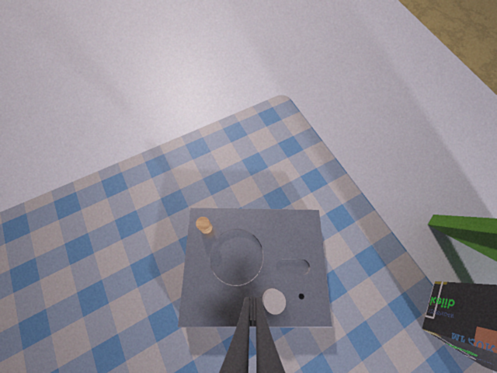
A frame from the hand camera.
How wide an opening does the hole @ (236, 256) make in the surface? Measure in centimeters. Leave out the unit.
5.3
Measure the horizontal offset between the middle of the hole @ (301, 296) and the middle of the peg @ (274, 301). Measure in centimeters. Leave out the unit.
2.7
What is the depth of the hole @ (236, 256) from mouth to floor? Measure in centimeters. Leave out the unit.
0.7
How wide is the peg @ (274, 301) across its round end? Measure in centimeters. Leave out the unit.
1.9
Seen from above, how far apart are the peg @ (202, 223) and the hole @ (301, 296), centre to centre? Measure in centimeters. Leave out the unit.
11.2
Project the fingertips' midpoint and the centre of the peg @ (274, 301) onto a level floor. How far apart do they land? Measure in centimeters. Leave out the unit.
2.2
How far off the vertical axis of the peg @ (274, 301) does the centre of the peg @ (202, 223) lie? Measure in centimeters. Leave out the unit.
9.2
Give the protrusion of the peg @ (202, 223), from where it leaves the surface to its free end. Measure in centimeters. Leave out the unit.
2.2
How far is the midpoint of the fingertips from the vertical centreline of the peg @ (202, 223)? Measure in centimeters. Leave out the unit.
7.3
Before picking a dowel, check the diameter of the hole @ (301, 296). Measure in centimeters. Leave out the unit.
0.5
